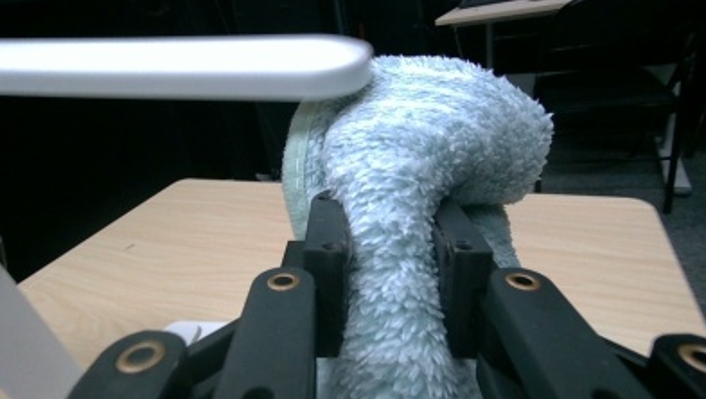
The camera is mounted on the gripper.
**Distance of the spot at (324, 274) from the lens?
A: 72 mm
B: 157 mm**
A

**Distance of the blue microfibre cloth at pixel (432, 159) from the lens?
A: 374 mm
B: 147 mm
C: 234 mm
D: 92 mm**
D

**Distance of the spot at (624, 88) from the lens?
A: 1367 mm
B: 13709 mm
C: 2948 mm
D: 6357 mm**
A

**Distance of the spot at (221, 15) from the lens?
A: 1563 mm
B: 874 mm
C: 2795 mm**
A

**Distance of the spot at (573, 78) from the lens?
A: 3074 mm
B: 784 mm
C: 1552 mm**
C

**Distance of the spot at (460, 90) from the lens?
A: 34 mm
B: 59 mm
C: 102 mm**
C

